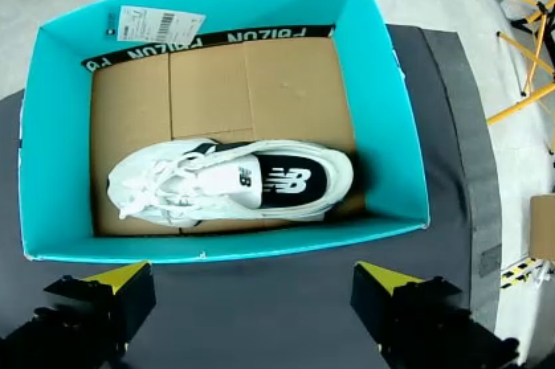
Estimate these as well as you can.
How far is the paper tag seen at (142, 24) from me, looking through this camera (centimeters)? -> About 30.5 cm from the camera.
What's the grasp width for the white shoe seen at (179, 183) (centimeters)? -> 7.6 cm or so.
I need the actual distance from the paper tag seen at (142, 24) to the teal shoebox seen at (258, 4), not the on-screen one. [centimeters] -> Just about 15.1 cm.
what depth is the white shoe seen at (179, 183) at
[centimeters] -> The camera is 28.8 cm from the white shoe seen at (179, 183).
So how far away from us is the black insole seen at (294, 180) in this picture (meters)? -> Maybe 0.319 m.
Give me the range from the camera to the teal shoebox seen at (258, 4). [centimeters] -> 30.5 cm from the camera.
